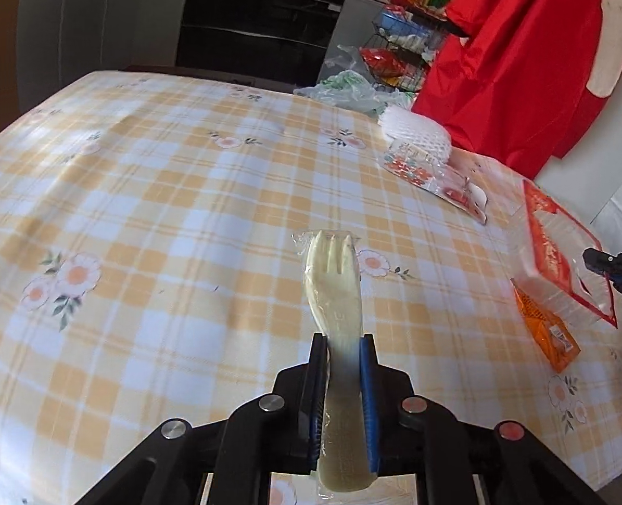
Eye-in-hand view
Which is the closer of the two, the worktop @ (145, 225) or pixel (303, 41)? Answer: worktop @ (145, 225)
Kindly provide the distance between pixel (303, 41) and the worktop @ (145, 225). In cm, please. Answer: 178.2
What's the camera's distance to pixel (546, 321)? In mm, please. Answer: 264
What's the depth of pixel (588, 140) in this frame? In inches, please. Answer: 19.2
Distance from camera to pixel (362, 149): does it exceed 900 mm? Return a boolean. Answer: false
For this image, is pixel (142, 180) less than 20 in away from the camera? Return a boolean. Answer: true
